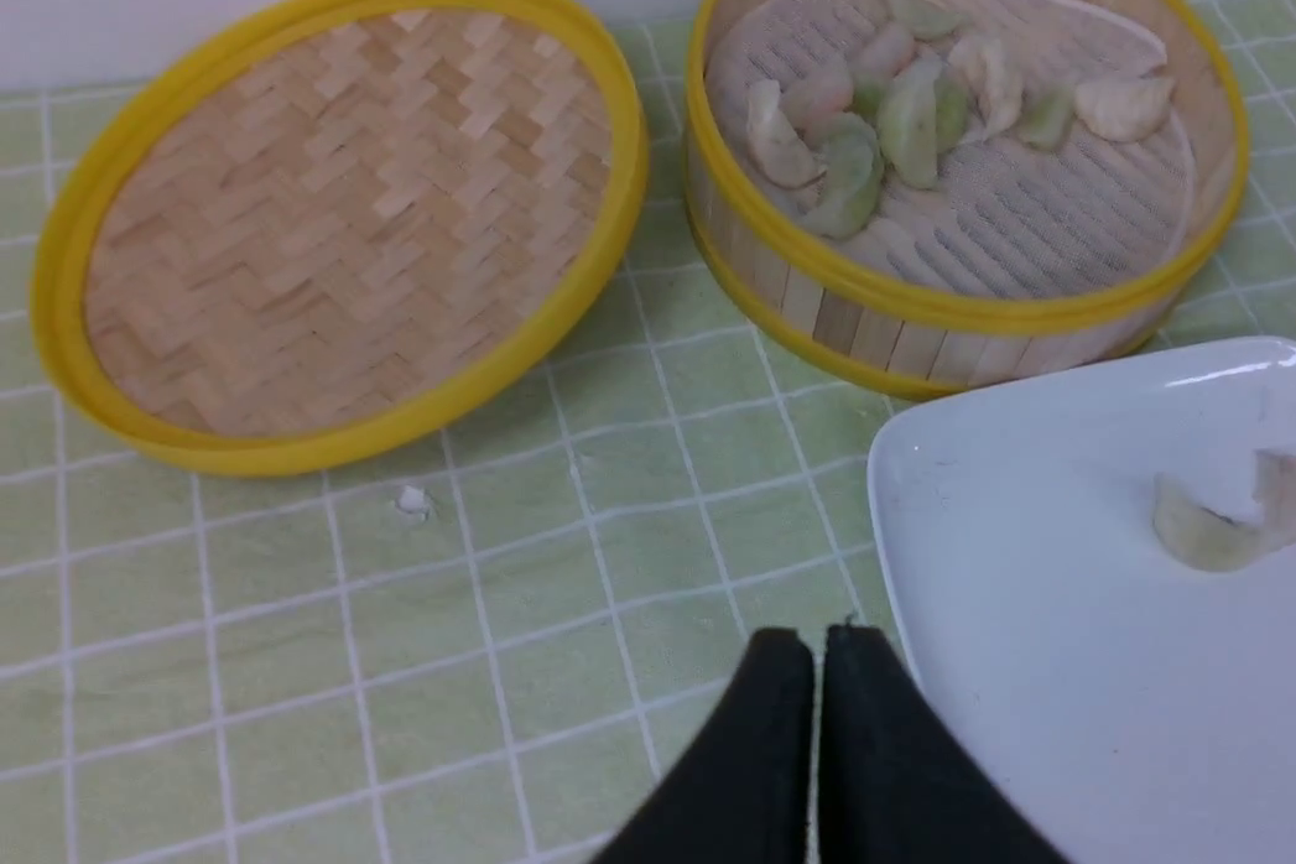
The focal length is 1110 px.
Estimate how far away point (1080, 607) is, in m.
0.463
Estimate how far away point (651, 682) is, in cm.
42.7
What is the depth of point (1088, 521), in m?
0.482
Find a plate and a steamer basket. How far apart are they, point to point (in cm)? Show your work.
Plate: pixel (1273, 711), depth: about 45.3 cm
Steamer basket: pixel (338, 230), depth: about 49.8 cm
Difference across the image: about 44.4 cm
Depth difference = 49.8 - 45.3 = 4.5 cm
Total distance = sqrt(difference across the image^2 + depth difference^2) = sqrt(44.4^2 + 4.5^2) = 44.6 cm
